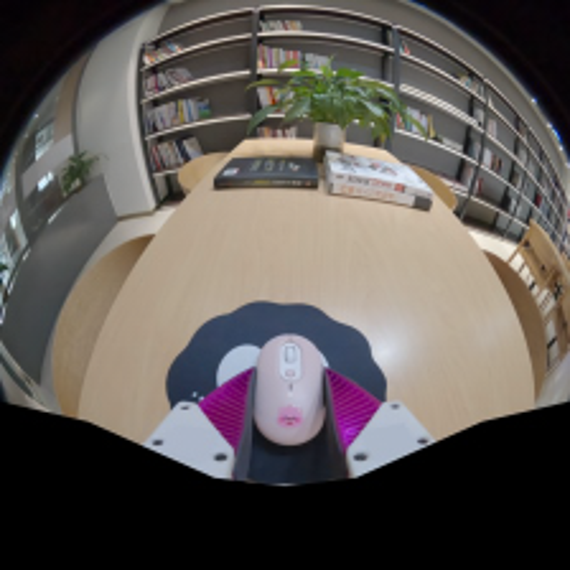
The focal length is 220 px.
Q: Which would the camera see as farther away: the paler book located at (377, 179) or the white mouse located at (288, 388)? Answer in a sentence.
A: The paler book is deeper.
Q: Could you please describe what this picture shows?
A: A gripper with magenta pads is around a pale pink computer mouse over a dark scalloped mat on a wooden table, with books, a leafy plant and bookshelves beyond.
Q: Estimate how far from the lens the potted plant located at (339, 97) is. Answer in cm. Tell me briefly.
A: Maybe 39.9 cm.
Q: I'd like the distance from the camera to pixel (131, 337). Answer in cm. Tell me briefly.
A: Maybe 22.3 cm.
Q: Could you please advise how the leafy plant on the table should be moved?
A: Hold the pot, keeping it upright.
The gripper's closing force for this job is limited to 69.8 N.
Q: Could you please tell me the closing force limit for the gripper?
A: 69.8 N
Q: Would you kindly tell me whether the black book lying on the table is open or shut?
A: The black book is shut.
